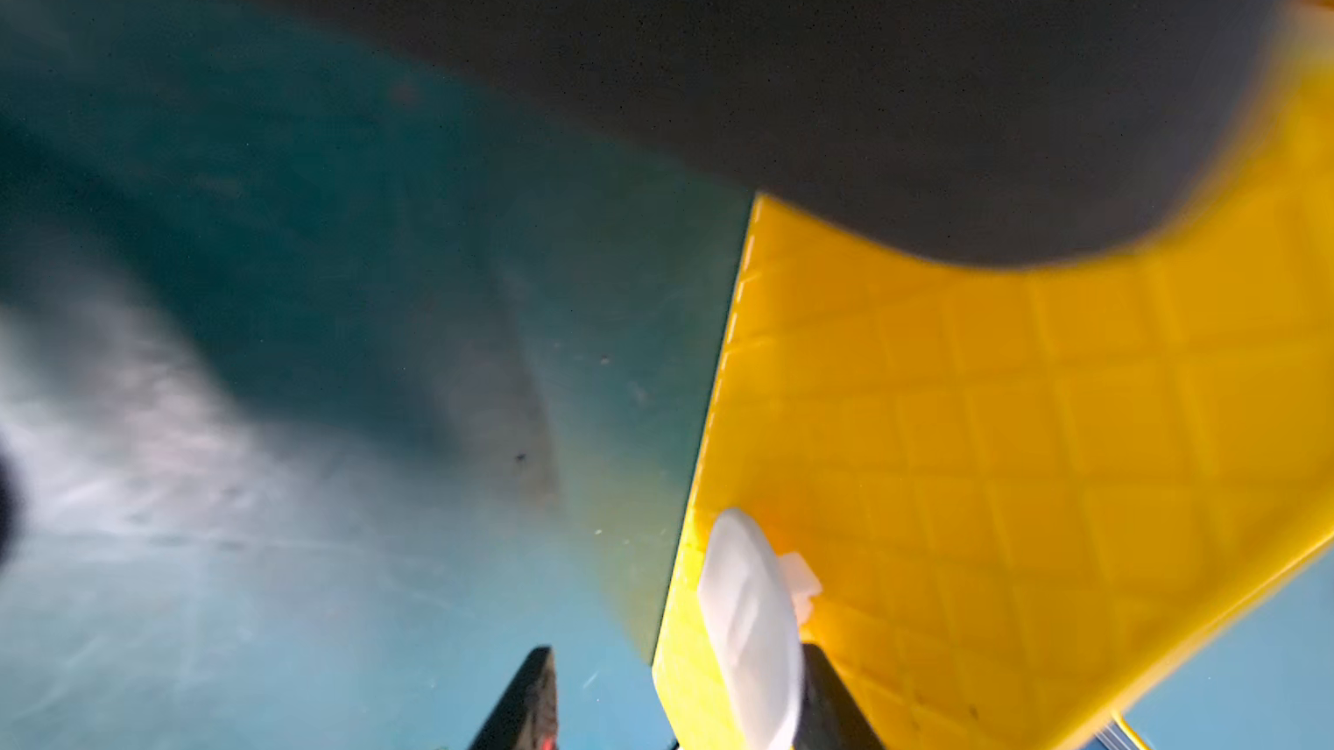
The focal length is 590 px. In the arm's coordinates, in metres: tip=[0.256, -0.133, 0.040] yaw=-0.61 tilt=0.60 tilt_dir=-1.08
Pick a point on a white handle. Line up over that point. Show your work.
White handle: at (748, 642)
Going straight down, the gripper lands at: (596, 497)
Error right in the image ≈ 0.011 m
Error up in the image ≈ 0.000 m
Image right, in the arm's axes = (cos(yaw), sin(yaw)) = (cos(-0.61), sin(-0.61)) = (0.820, -0.573)
Image up, in the arm's axes = (-sin(yaw), cos(yaw)) = (0.573, 0.820)
Move = error right × image right + error up × image up = 0.011 × (0.820, -0.573) + 0.000 × (0.573, 0.820) = (0.009, -0.006) m
Goal = tip + move = (0.256, -0.133) + (0.009, -0.006) = (0.265, -0.139) m
Distance to move = √(0.009² + (-0.006)²) = 0.011 m
Lined up before the move (within 0.02 m)? 0.011 < 0.02, so yes
